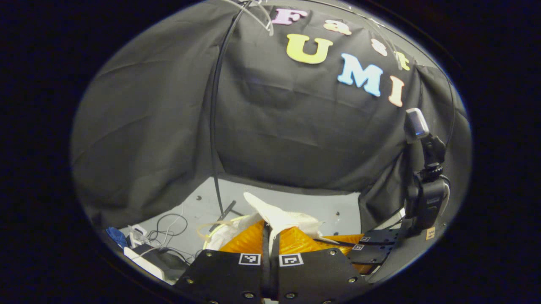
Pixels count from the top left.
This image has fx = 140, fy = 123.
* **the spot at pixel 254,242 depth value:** 0.080 m
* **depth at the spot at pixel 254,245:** 0.076 m
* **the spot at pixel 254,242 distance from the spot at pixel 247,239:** 0.007 m
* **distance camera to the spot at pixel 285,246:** 0.075 m
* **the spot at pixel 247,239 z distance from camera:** 0.084 m
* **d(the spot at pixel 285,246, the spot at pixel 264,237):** 0.021 m
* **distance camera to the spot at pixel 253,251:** 0.069 m
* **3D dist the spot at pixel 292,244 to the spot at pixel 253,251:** 0.029 m
